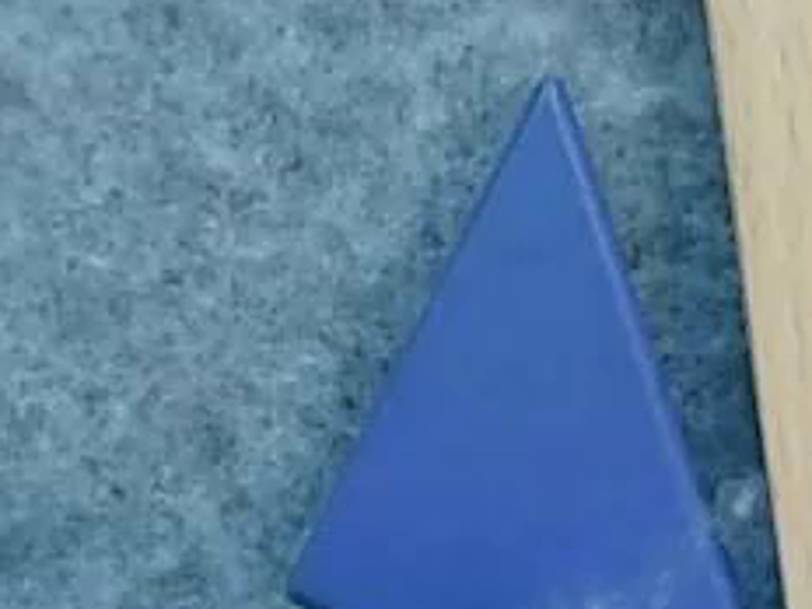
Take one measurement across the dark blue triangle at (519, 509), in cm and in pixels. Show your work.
Physical span: about 3.2 cm
Endpoints: (291, 587), (685, 453)
Span in pixels = sqrt((685 - 291)^2 + (587 - 453)^2) = 416 px
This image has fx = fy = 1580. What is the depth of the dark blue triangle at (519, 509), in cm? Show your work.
Depth = focal length * physical span / span in pixels = 1580 * 3.2 / 416 = 12.2 cm
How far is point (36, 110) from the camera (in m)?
0.14
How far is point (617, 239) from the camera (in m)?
0.13
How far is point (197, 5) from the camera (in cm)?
13.5
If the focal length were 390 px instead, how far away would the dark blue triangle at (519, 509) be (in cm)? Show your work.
Depth = focal length * physical span / span in pixels = 390 * 3.2 / 416 = 3.0 cm
